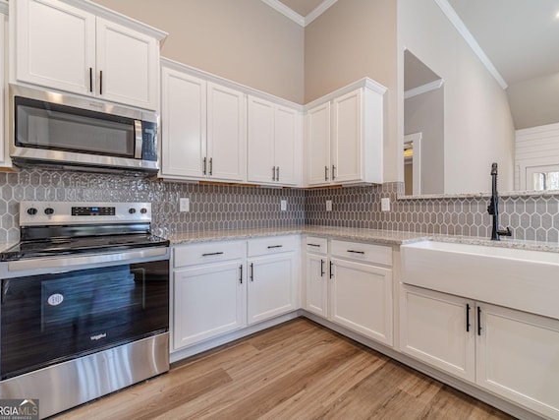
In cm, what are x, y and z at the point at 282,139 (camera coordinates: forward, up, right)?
(272, 74, 4)

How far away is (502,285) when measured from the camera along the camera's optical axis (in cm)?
128

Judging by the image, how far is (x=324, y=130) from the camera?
104 inches

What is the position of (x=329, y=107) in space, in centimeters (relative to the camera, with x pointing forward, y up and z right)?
(258, 103, 51)

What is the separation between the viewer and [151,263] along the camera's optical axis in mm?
1692

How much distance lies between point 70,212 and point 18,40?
103cm

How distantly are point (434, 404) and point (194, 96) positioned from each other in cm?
270

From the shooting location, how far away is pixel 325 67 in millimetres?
3100

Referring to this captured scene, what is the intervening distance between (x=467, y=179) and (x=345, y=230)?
2.14 m

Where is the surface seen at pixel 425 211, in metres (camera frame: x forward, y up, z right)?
(2.19, -0.02, 1.27)

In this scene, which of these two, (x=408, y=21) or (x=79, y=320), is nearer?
(x=79, y=320)

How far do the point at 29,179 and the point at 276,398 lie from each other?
2133 millimetres

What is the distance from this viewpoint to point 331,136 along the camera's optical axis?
8.42 ft

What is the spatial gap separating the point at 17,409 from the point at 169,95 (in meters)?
2.06

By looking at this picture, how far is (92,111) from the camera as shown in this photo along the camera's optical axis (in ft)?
5.52

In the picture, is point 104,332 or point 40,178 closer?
point 104,332

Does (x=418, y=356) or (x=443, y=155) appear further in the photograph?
(x=443, y=155)

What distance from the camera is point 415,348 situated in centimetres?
171

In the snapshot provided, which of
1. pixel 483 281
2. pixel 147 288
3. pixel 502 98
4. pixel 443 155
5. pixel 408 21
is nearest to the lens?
pixel 483 281

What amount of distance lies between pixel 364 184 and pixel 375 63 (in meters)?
1.21

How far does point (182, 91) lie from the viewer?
211 centimetres

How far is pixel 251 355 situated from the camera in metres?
2.01

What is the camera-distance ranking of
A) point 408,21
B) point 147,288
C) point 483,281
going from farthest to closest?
point 408,21 > point 147,288 > point 483,281
